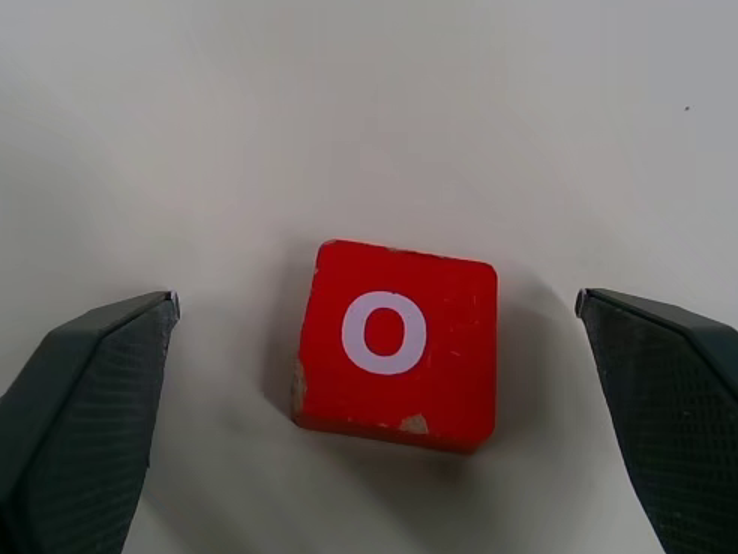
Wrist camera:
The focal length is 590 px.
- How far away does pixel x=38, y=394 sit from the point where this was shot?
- Around 63 mm.
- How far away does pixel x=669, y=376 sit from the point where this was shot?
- Around 76 mm.
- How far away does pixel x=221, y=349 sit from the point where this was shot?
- Around 108 mm.
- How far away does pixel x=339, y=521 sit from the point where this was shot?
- Around 99 mm.
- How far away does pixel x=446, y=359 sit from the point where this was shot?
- Around 100 mm.
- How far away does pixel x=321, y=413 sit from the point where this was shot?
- Around 94 mm.
